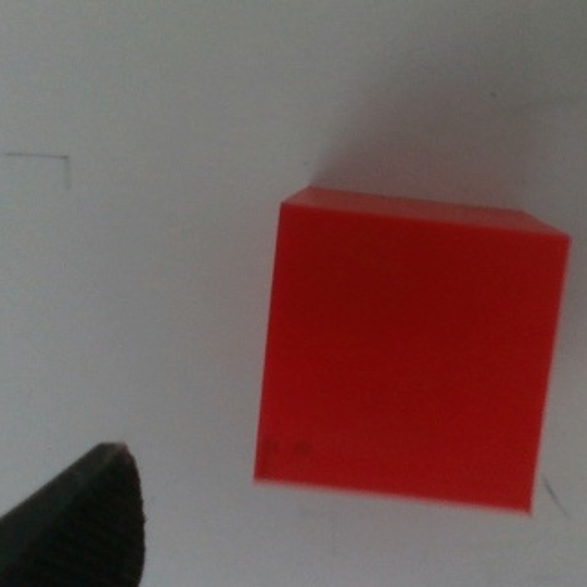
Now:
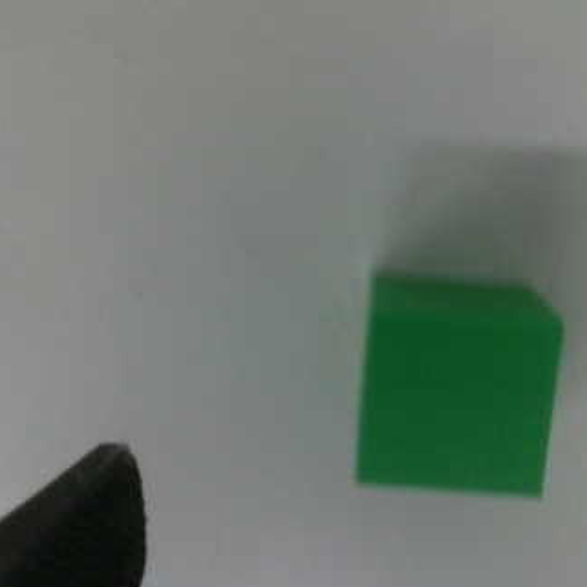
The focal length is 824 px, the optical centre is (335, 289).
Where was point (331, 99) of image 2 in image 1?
out of view
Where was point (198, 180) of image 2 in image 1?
out of view
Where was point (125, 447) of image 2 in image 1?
on the gripper
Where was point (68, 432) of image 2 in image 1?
out of view
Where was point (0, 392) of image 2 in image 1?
out of view
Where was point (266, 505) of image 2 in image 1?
out of view
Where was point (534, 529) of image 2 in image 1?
out of view
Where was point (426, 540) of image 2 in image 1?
out of view
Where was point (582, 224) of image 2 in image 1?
out of view
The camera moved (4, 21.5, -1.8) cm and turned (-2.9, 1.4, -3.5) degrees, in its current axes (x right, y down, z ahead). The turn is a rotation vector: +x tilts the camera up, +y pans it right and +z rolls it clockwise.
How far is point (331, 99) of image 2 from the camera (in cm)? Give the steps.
In image 1: out of view, so can't triangulate
Estimated depth ≈ 23.6 cm
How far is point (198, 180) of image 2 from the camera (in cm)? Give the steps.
In image 1: out of view, so can't triangulate
Estimated depth ≈ 24.1 cm
